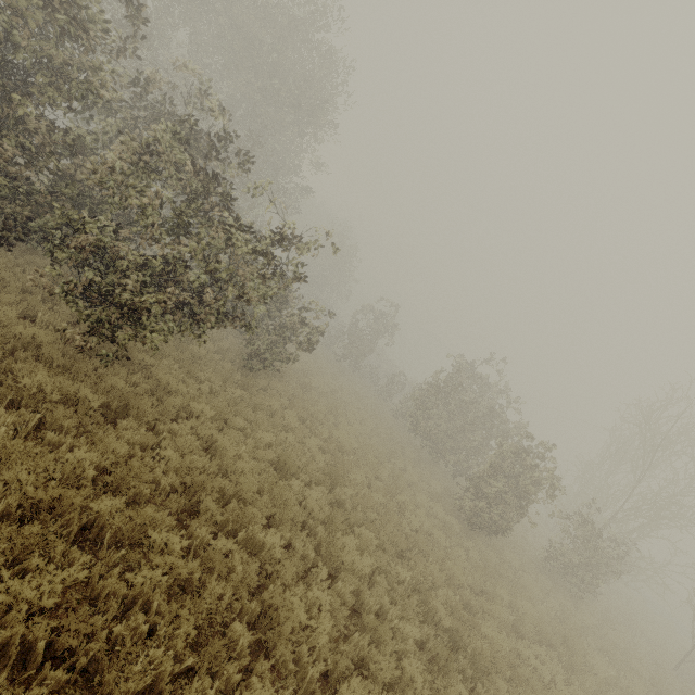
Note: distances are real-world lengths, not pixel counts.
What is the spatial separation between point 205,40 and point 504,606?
2780 cm

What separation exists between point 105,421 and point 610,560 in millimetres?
19746

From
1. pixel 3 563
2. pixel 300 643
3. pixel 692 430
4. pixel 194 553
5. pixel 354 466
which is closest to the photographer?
pixel 3 563

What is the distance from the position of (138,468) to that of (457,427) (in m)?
16.7

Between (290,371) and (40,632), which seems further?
(290,371)

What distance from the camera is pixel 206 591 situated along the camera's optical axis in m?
4.44

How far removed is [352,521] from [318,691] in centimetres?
397

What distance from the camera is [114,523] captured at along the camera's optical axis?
15.4 feet

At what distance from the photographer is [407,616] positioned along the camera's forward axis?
22.8 feet

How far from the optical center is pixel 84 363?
667cm

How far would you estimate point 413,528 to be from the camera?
10.6 m

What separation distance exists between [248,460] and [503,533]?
10750mm

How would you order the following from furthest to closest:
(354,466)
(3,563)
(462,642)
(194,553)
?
1. (354,466)
2. (462,642)
3. (194,553)
4. (3,563)

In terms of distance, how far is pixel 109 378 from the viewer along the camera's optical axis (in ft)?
23.7

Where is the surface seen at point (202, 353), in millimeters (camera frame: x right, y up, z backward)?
(-4944, -204, -11852)

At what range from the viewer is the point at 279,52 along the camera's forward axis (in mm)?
16641

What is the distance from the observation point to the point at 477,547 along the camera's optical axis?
41.5ft

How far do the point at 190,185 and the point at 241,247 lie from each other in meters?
1.86

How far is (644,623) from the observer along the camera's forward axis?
726 inches

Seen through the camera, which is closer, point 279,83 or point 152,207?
point 152,207

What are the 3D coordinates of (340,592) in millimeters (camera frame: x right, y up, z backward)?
(-129, -4492, -6375)

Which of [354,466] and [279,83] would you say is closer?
[354,466]
